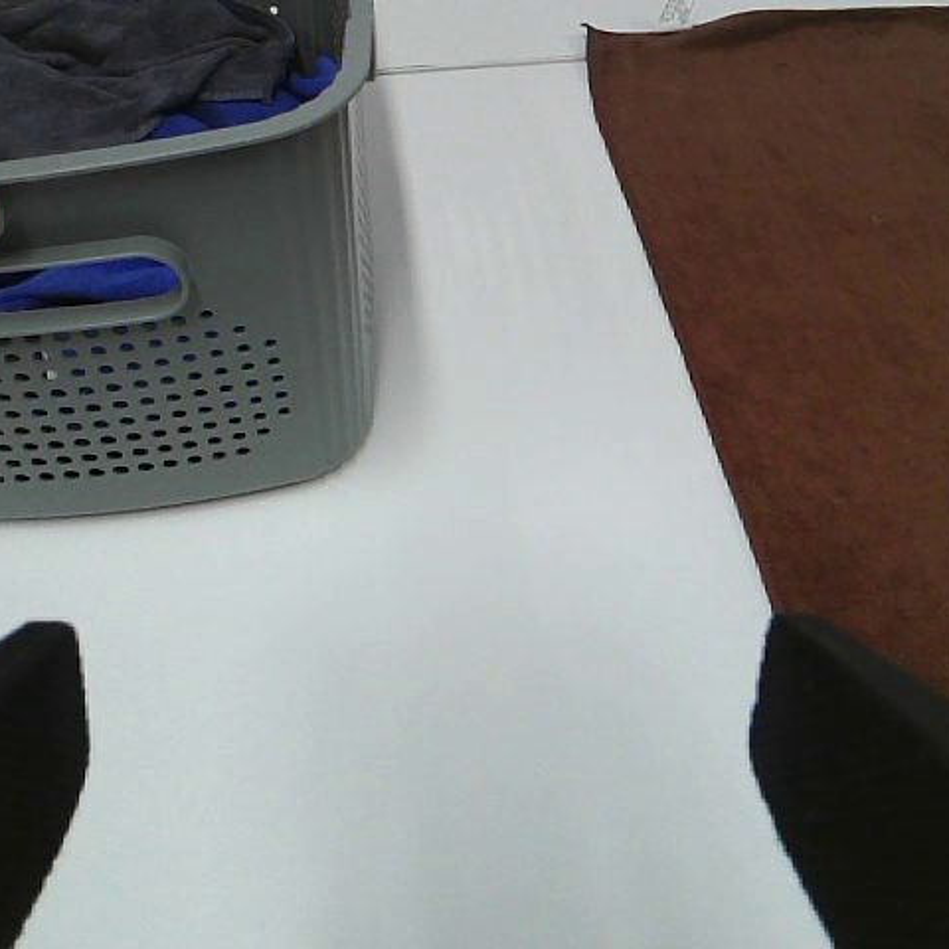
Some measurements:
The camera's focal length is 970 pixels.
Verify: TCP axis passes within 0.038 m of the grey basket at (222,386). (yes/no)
no
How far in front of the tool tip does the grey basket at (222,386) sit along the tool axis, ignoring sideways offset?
about 10.7 in
